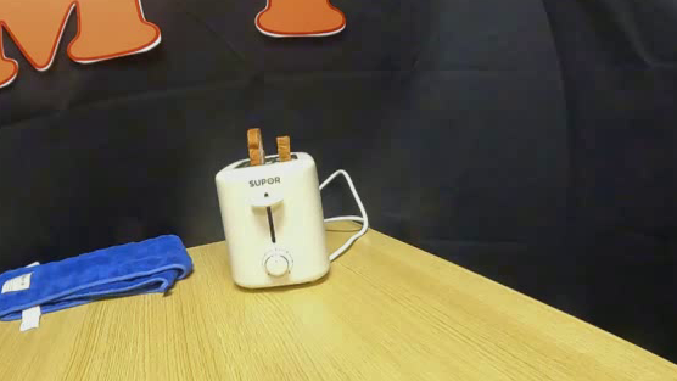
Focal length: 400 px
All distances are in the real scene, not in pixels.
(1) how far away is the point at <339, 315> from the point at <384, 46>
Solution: Approx. 59.9 cm.
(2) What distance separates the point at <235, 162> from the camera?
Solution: Approx. 69.9 cm.
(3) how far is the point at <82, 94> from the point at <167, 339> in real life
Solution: Approx. 50.3 cm.
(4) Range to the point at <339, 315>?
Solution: Approx. 38.7 cm.
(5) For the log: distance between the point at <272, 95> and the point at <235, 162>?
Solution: Approx. 15.7 cm.
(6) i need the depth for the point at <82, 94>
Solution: Approx. 55.4 cm.
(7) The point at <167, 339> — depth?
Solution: Approx. 35.2 cm.
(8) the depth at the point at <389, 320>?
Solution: Approx. 36.4 cm.
